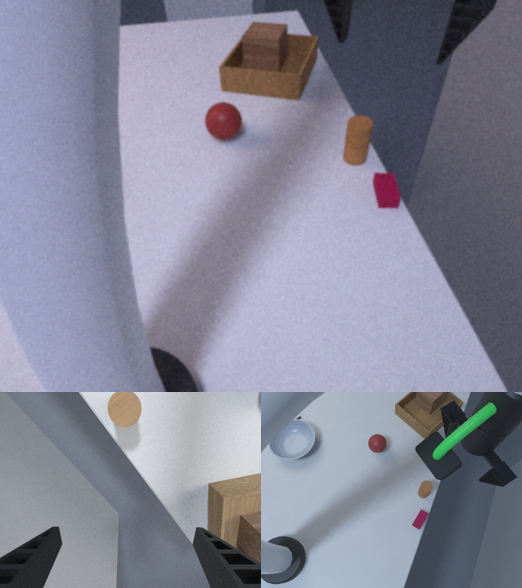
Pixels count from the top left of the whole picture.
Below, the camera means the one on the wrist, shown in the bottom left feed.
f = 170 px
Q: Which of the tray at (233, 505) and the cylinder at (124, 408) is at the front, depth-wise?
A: the cylinder
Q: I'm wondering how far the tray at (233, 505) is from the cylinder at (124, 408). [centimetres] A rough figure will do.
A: 19 cm
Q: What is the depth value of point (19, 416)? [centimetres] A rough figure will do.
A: 68 cm
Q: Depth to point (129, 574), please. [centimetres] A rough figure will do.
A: 126 cm
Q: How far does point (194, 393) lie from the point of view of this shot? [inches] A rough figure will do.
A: 6 in
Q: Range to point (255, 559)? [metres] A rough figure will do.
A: 0.21 m
